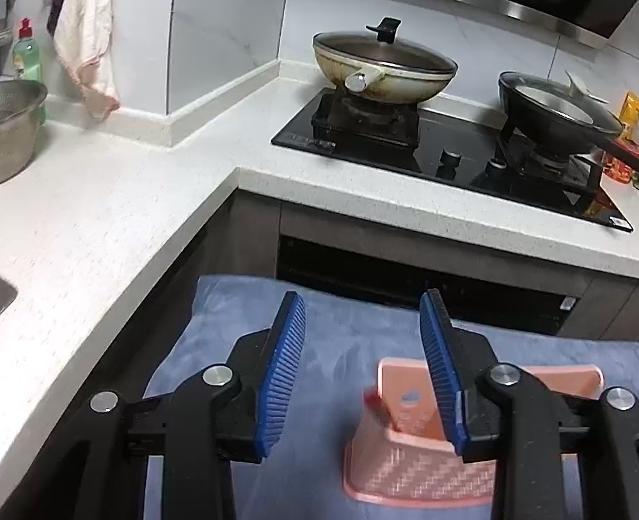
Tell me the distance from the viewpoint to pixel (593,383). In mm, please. 255 millimeters
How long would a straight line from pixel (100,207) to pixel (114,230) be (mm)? 61 millimeters
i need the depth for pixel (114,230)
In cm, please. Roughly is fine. 44 centimeters
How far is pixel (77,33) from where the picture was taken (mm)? 476 millimeters
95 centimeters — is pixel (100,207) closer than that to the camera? Yes
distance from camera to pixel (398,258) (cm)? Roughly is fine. 67 centimeters
